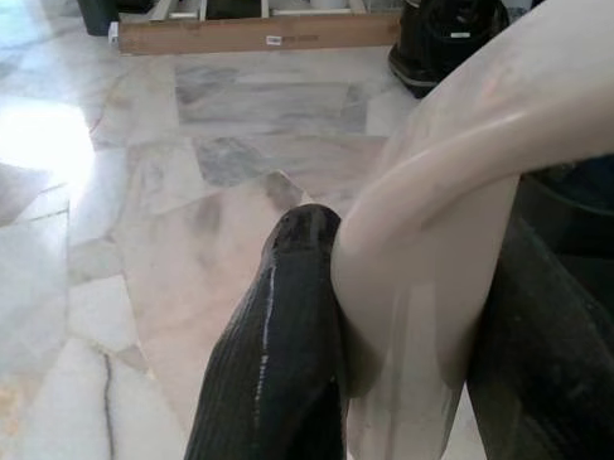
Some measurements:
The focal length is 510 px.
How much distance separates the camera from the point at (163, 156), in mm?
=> About 1316 mm.
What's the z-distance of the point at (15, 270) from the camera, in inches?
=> The depth is 41.4 in.
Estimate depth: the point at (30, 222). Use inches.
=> The point at (30, 222) sits about 45.5 in away.
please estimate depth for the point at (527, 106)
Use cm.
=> About 8.4 cm from the camera.
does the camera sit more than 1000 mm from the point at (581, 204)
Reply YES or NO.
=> NO.
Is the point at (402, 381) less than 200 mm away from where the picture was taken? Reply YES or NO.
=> YES.
